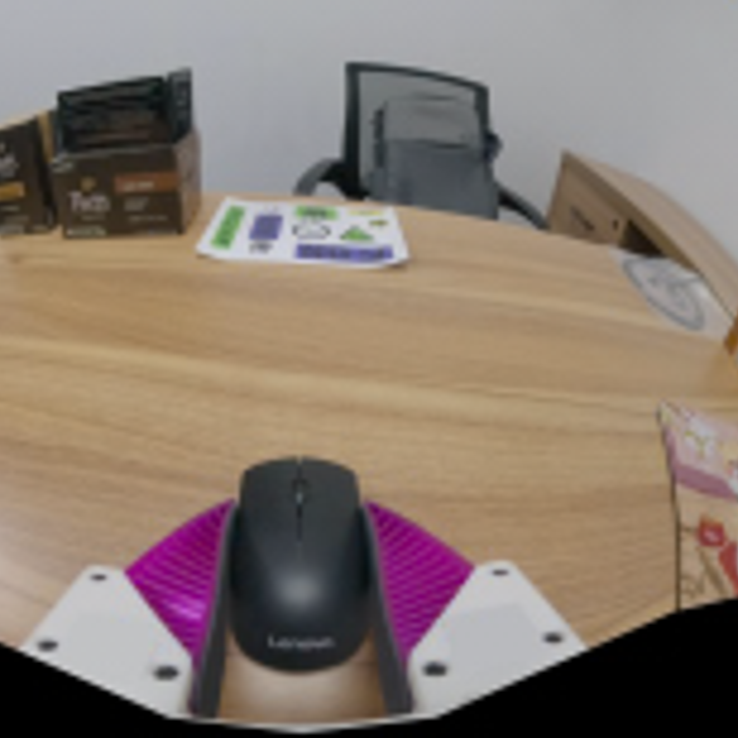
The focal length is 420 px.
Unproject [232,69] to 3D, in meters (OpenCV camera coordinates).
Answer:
(-0.450, -1.088, 1.173)

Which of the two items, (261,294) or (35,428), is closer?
(35,428)

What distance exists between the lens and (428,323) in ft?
1.077

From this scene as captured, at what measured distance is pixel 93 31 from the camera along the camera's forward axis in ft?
3.050

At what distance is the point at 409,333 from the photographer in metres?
0.317

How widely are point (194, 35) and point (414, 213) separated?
1.334 m

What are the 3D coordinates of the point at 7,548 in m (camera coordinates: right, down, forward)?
(-0.184, 0.100, 0.141)

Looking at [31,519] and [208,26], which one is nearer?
[31,519]

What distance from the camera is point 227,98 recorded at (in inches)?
49.16

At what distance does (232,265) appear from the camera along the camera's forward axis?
35.0cm

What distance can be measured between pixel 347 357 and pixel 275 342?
5.1 cm

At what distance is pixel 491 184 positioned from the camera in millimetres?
978

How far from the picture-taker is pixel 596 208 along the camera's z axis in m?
0.977

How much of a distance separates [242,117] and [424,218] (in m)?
1.238

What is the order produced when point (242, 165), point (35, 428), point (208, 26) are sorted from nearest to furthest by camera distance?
point (35, 428)
point (208, 26)
point (242, 165)

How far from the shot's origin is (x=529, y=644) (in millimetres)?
71

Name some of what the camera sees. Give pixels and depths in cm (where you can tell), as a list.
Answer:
- black computer mouse (294, 577)
- black office chair (424, 146): 93.8 cm
- large wooden table (198, 395): 24.4 cm
- dark box (117, 165): 31.4 cm

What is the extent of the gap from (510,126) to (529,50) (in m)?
0.349
